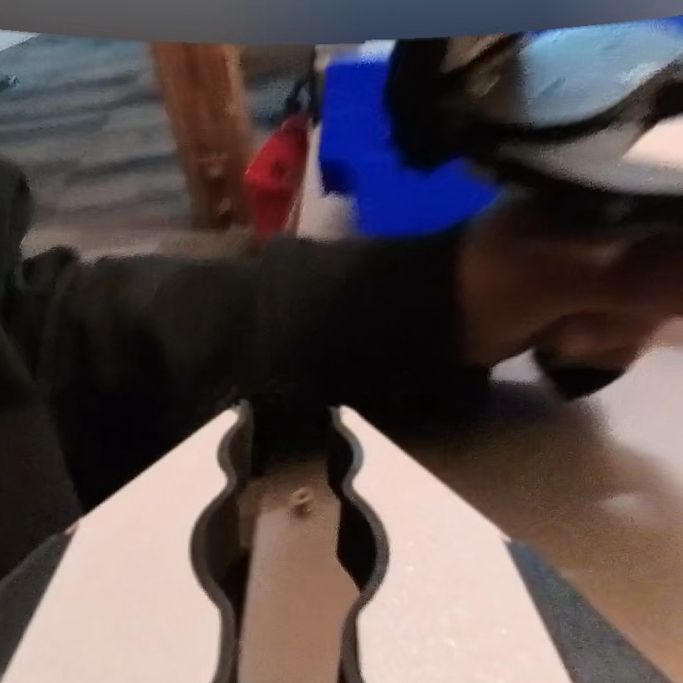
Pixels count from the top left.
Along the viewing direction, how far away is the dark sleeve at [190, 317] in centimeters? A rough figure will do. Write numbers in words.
Twenty-eight centimetres.
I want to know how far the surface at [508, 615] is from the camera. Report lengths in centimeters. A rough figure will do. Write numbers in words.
Eight centimetres.
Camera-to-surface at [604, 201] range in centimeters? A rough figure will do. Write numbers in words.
Eighteen centimetres.
